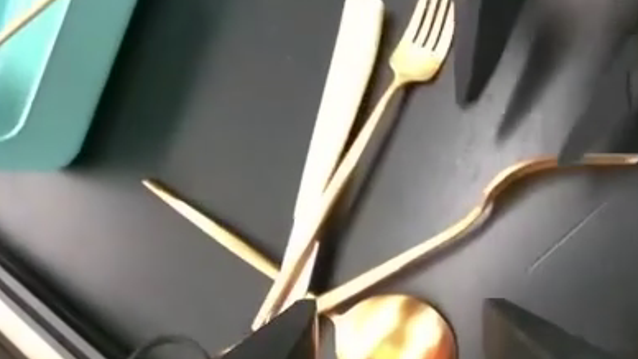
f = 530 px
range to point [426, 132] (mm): 250
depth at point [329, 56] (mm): 281
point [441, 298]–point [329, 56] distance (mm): 135
